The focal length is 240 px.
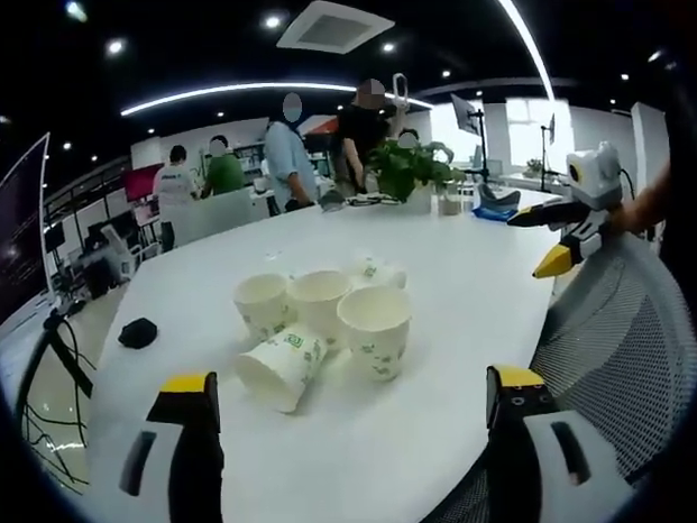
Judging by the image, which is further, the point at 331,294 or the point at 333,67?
the point at 333,67

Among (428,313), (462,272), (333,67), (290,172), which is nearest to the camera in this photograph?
(428,313)

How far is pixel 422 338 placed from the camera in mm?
276

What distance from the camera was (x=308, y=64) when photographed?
2.981 meters

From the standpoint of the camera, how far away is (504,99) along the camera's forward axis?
365.1 centimetres

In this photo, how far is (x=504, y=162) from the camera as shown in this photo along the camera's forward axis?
4.286 m

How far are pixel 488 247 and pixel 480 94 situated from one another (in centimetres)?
562.3

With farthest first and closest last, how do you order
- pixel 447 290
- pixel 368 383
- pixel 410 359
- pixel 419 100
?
pixel 419 100 → pixel 447 290 → pixel 410 359 → pixel 368 383

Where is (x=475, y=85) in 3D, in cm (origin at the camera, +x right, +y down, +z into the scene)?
(265.3, -370.2, 343.3)

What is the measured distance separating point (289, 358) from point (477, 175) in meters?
2.391

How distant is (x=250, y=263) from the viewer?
1.925 feet

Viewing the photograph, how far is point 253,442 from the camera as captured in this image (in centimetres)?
16.1

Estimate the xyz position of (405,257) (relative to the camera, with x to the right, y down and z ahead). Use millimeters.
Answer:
(125, -9, 508)

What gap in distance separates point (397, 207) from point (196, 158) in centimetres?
491.8

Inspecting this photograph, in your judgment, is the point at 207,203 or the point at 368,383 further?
the point at 207,203

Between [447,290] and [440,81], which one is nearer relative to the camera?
[447,290]

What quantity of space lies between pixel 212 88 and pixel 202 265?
12.095 feet

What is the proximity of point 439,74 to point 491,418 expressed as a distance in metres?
5.580

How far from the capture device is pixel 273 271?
20.55 inches

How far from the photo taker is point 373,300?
23.8 cm

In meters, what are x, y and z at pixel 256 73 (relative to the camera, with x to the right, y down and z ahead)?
(-1.527, -3.093, 2.777)

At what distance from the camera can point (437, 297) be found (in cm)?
35.1

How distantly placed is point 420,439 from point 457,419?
0.130ft
